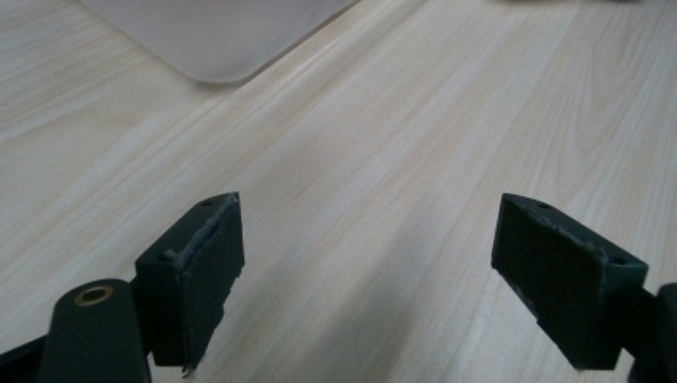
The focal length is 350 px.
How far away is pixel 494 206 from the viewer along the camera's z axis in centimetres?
15.4

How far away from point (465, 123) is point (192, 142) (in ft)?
0.43

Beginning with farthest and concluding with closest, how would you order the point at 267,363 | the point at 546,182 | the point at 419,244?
the point at 546,182, the point at 419,244, the point at 267,363

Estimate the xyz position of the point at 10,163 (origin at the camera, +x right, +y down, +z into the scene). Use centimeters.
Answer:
(-12.2, -1.0, 12.8)

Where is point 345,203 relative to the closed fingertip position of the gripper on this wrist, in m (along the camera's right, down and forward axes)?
(-0.007, -0.003, 0.029)

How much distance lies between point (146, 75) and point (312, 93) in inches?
3.02

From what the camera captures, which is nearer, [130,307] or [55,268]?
[130,307]

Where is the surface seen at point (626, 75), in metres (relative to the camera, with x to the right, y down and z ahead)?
(0.185, -0.075, 0.221)

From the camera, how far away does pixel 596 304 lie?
0.06m

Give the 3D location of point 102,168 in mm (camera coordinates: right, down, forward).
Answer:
(-91, -9, 133)

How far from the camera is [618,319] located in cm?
6.4

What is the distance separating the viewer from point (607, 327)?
64mm

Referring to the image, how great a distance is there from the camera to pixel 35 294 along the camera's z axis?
0.356 ft

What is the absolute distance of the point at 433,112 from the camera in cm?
17.7

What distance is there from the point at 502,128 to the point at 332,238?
11.0 centimetres

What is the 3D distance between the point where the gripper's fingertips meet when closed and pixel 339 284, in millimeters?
30

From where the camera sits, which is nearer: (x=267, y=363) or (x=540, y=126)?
(x=267, y=363)

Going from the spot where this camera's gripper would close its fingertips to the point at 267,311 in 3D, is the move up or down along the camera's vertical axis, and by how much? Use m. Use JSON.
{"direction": "down", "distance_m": 0.033}

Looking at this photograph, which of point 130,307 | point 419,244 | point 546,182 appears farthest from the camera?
point 546,182

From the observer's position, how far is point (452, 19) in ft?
0.72

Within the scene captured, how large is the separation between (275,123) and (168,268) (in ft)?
0.34

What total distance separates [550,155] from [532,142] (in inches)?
0.41

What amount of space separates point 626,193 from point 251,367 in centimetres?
18.9

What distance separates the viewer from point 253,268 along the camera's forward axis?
0.405 feet

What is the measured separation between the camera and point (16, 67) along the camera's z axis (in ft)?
0.49

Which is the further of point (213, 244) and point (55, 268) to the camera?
point (55, 268)

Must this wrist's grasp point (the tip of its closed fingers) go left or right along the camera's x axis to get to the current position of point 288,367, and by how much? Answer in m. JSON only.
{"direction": "left", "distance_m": 0.026}
